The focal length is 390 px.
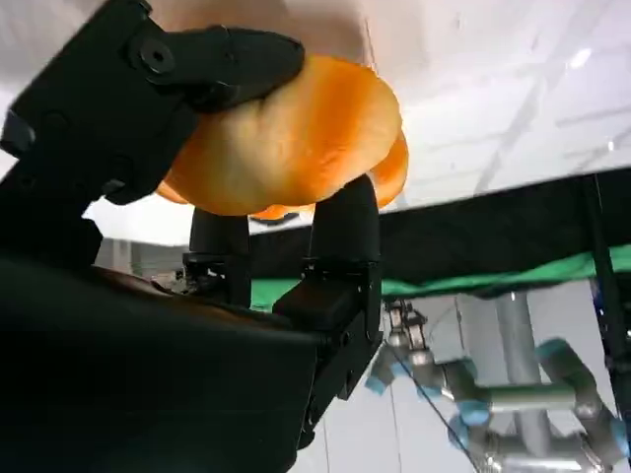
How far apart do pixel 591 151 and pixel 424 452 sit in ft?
5.42

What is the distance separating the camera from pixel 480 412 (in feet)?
3.50

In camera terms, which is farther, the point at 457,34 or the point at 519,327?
the point at 519,327

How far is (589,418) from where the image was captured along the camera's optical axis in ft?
3.92

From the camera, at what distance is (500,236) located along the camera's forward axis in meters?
0.71

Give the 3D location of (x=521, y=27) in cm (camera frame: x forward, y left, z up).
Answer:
(14.9, -8.0, 8.3)

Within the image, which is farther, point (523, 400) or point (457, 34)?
point (523, 400)

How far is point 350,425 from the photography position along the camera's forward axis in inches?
67.17

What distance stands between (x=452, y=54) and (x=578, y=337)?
157.7 centimetres

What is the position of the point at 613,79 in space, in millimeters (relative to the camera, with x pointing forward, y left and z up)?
(200, -156, 84)

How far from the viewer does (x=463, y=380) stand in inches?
43.93

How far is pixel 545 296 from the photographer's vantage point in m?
1.43

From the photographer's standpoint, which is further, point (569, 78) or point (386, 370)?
point (386, 370)

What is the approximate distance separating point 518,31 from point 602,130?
0.18 m

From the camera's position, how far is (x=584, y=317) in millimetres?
1386

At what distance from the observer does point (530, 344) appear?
1410 millimetres

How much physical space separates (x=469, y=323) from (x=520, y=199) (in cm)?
99.4
